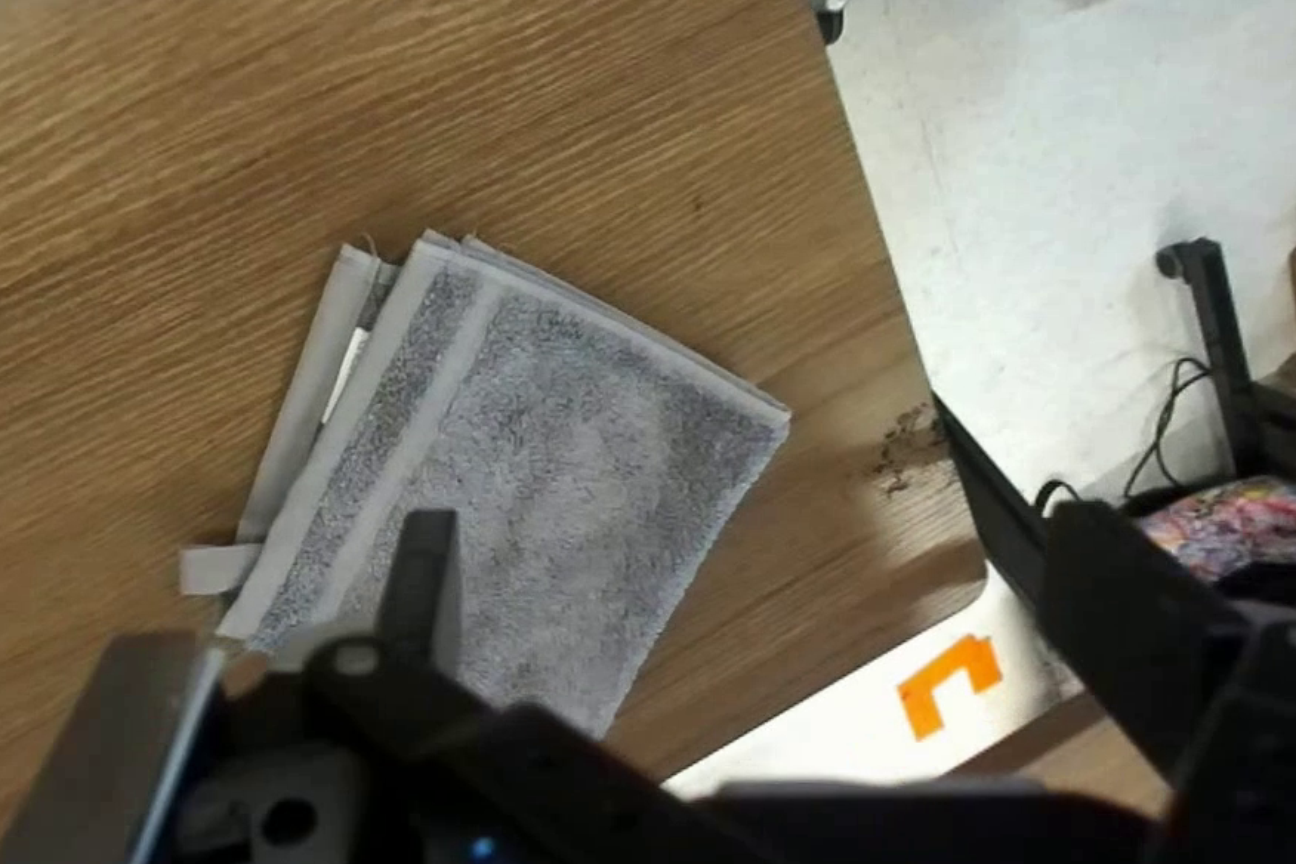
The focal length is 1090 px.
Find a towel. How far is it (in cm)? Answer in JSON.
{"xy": [531, 417], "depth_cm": 40.7}
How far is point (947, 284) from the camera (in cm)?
127.8
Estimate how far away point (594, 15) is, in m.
0.388
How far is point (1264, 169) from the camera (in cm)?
133.5
